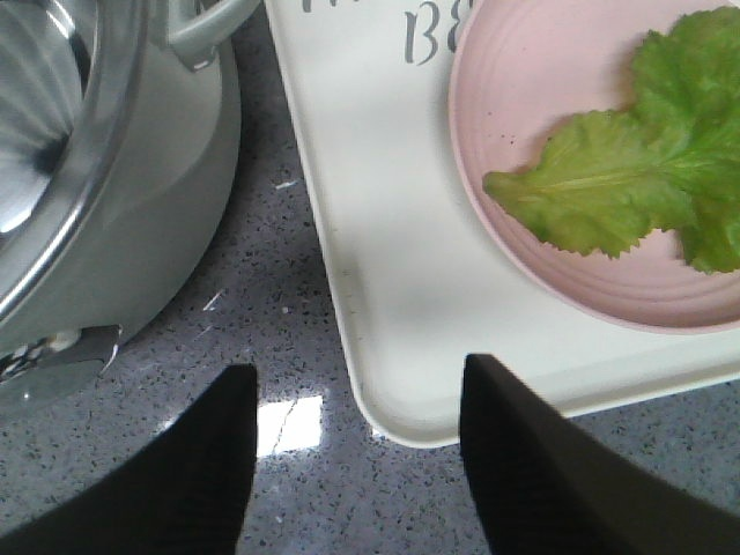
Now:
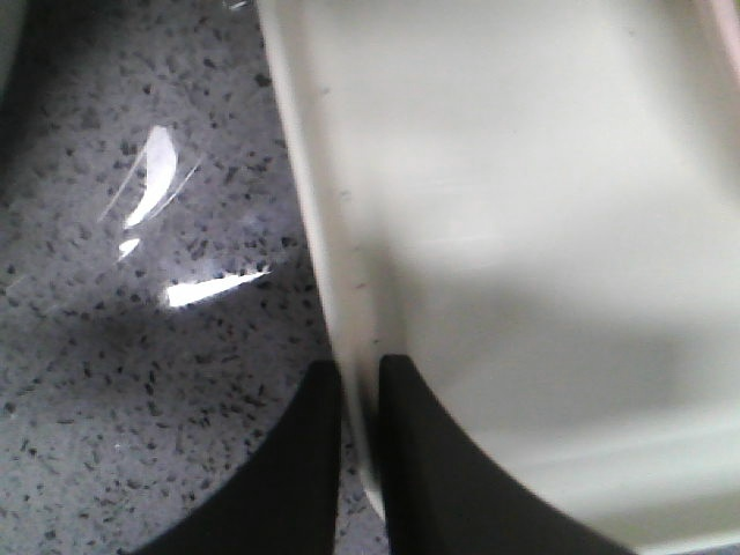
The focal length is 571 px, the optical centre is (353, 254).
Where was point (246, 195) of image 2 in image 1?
[300, 271]
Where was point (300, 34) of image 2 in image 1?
[323, 205]
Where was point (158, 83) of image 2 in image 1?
[265, 226]
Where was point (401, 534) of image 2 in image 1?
on the gripper
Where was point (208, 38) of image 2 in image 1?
[286, 208]
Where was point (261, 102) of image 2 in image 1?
[307, 232]
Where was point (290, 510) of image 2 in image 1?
on the gripper
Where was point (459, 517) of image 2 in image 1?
on the gripper
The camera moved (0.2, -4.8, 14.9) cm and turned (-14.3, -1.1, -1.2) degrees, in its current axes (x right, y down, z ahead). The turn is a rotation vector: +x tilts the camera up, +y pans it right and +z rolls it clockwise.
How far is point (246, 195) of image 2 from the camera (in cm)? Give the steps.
Match in image 1: (300, 271)
Lens distortion: small
Corrected for the turn = (300, 271) rotated by (14.3, 1.1, 1.2) degrees = (311, 125)
Disparity in y = 125 - 195 = -70 px
Pixels from centre = 125 - 254 = -129 px
Depth = (focal length * move down - pixels from centre * move ahead) / disparity = (571 * (-4.8) - (-129) * 14.9) / (-70) = (-2740.8 - (-1922.1)) / (-70) = -818.7 / (-70) = 11.7 cm
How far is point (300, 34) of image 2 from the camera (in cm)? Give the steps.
Match in image 1: (323, 205)
Lens distortion: small
Corrected for the turn = (323, 205) rotated by (14.3, 1.1, 1.2) degrees = (335, 55)
Disparity in x = 335 - 300 = 35 px
Pixels from centre = 335 - 353 = -18 px
Depth = (focal length * move right - pixels from centre * move ahead) / disparity = (571 * 0.2 - (-18) * 14.9) / 35 = (114.2 - (-268.2)) / 35 = 382.4 / 35 = 10.9 cm
